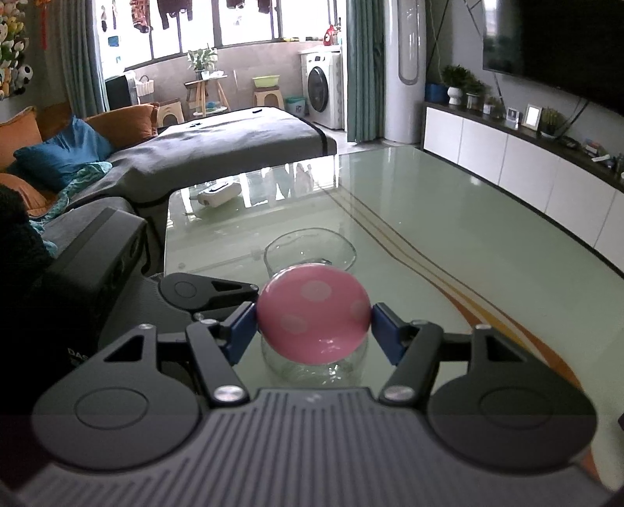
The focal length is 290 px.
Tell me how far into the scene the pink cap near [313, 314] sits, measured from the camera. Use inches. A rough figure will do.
5in.
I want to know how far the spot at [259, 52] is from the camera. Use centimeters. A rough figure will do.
Its depth is about 257cm.
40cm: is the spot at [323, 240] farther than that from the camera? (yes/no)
no
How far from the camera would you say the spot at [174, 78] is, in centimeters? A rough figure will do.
Around 238cm.
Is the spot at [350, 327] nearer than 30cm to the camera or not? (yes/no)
yes
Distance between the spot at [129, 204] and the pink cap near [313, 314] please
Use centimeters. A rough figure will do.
I get 88cm.
